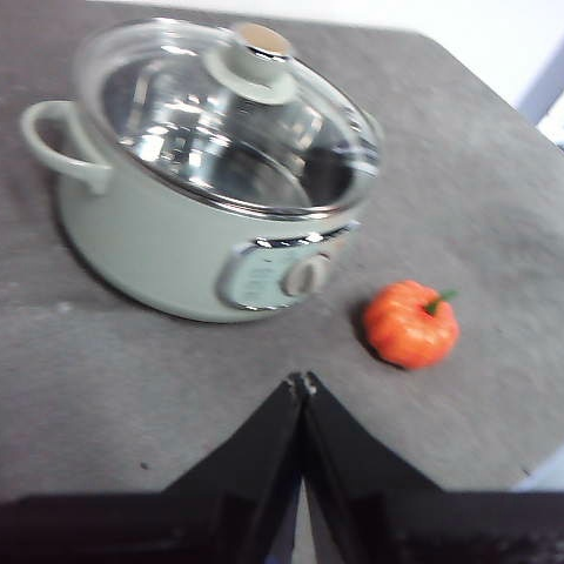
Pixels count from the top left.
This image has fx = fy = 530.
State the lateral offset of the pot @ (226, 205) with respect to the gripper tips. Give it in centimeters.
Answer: Left by 4.8 cm
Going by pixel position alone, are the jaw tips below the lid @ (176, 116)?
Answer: Yes
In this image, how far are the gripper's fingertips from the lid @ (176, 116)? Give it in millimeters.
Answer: 393 mm
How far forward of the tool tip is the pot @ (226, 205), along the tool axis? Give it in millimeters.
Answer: 220 mm
